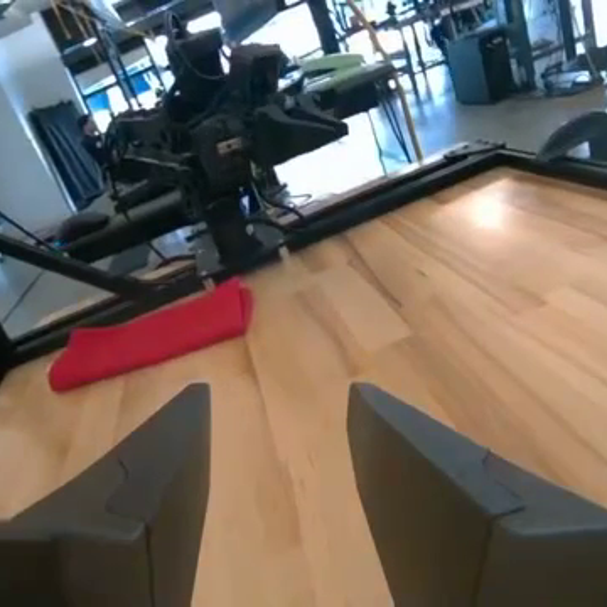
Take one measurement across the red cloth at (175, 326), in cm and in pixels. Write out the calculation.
Physical size ≈ 24.7 cm
Opposite edges: (52, 367), (252, 302)
Apparent size = √((252 − 52)² + (367 − 302)²) = 210 px
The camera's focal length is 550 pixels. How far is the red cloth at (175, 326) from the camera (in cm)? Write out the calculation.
Depth = focal length × physical size / apparent size = 550 × 24.7 / 210 = 64.7 cm
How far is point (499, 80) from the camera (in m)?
4.658
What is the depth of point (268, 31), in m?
1.124
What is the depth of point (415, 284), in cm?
52.4
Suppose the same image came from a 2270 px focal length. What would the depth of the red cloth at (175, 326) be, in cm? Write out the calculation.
Depth = focal length × physical size / apparent size = 2270 × 24.7 / 210 = 267.0 cm
